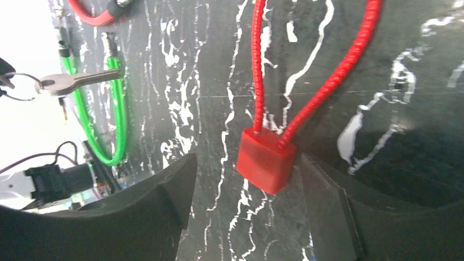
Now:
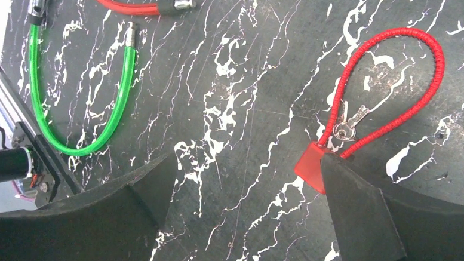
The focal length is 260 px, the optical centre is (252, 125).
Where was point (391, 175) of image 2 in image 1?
[347, 159]
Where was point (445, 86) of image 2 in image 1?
[393, 0]
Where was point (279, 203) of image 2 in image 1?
[246, 202]
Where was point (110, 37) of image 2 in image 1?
[101, 52]
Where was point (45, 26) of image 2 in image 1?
[72, 56]
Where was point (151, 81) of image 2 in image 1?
[132, 86]
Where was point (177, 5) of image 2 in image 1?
[120, 2]
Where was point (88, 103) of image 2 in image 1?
[107, 117]
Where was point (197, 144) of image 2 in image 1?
[173, 144]
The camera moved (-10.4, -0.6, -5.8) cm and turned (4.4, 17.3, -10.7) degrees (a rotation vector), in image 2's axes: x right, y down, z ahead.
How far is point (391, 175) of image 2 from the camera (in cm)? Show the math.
Same point in image 1: (347, 159)
Lens distortion: small
Without the rotation = (347, 159) rotated by (-4.4, -17.3, 10.7) degrees = (256, 186)
Disparity in x = 256 - 391 = -135 px
Pixels from centre = 256 - 252 = 4 px
Depth = (focal length * move right - pixels from centre * move ahead) / disparity = (260 * (-10.4) - 4 * (-5.8)) / (-135) = (-2704 - (-23.2)) / (-135) = -2680.8 / (-135) = 19.9 cm
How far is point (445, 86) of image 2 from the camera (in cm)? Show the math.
Same point in image 1: (393, 0)
Lens distortion: small
Without the rotation = (393, 0) rotated by (-4.4, -17.3, 10.7) degrees = (317, 53)
Disparity in x = 317 - 445 = -128 px
Pixels from centre = 317 - 252 = 65 px
Depth = (focal length * move right - pixels from centre * move ahead) / disparity = (260 * (-10.4) - 65 * (-5.8)) / (-128) = (-2704 - (-377)) / (-128) = -2327 / (-128) = 18.2 cm
